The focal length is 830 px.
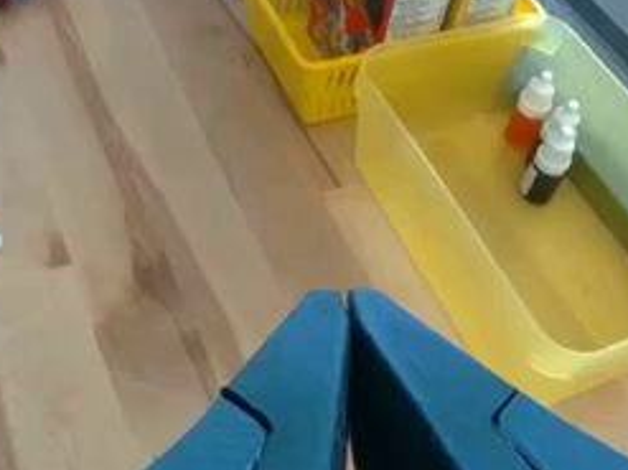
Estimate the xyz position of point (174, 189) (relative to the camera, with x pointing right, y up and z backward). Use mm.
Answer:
(-72, 24, -421)

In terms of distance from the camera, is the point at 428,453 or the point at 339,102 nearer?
the point at 428,453

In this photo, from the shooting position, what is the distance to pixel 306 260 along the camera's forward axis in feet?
1.333

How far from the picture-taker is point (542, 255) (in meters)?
0.427

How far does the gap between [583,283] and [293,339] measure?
0.357 metres

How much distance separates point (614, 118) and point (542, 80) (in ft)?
0.141

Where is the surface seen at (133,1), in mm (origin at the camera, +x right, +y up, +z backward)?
(-113, 147, -506)

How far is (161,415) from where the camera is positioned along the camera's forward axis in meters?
0.348

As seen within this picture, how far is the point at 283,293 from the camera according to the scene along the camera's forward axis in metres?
0.392

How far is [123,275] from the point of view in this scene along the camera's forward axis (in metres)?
0.386

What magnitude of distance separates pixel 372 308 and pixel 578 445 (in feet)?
0.115

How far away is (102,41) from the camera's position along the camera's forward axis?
1.574 ft

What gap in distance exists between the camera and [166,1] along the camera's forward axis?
1.673 ft

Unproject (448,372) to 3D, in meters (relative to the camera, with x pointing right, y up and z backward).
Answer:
(0.013, -0.013, -0.081)

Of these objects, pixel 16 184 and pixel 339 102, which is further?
pixel 339 102

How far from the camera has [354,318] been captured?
9.7cm

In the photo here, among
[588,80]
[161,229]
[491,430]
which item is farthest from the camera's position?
[588,80]

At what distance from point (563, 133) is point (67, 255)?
0.254 meters

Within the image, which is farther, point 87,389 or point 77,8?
point 77,8

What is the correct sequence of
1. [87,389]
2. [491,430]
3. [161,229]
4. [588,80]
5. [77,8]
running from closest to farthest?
[491,430] < [87,389] < [161,229] < [588,80] < [77,8]

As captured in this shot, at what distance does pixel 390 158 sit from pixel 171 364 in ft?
0.468

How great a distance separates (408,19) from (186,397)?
21.9cm

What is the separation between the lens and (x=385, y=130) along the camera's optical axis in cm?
39.7
